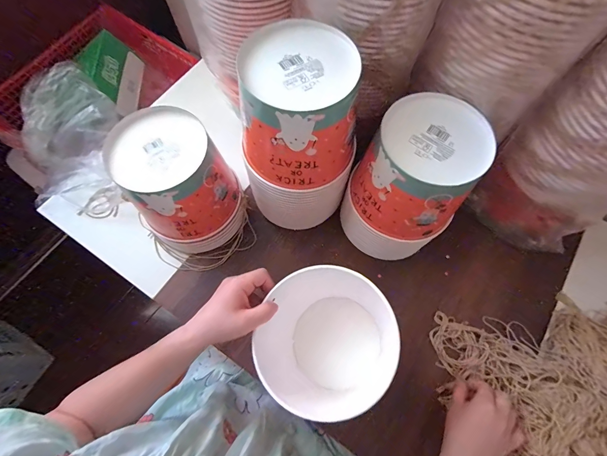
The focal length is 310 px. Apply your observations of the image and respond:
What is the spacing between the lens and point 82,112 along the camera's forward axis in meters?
0.555

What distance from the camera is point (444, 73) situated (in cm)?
37.6

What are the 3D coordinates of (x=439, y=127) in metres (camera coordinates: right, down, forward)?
(0.164, -0.120, 0.370)

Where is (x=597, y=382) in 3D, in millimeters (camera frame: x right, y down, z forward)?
(413, 218, 424)

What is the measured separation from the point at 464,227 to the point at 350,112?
13.90 inches

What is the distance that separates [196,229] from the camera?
468 mm

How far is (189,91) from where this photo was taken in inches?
27.14

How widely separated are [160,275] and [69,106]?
1.295ft

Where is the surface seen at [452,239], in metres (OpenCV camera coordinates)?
(0.269, 0.022, 0.551)

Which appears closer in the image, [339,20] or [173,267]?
[339,20]

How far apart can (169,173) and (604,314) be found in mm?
713

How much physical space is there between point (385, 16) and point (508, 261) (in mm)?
448

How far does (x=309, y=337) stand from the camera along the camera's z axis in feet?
1.543

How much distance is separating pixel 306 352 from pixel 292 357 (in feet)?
0.076

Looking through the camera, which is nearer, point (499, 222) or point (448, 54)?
point (448, 54)

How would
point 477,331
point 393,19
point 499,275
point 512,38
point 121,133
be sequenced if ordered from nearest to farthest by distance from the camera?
point 512,38 < point 393,19 < point 121,133 < point 477,331 < point 499,275

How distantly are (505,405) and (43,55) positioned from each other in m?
1.233

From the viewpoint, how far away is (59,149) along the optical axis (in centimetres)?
59.4

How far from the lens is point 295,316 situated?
48.0 cm

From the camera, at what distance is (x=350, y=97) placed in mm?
318

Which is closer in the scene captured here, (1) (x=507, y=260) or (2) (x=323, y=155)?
(2) (x=323, y=155)

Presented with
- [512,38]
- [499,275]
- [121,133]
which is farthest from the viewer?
[499,275]

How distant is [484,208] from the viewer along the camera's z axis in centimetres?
55.6
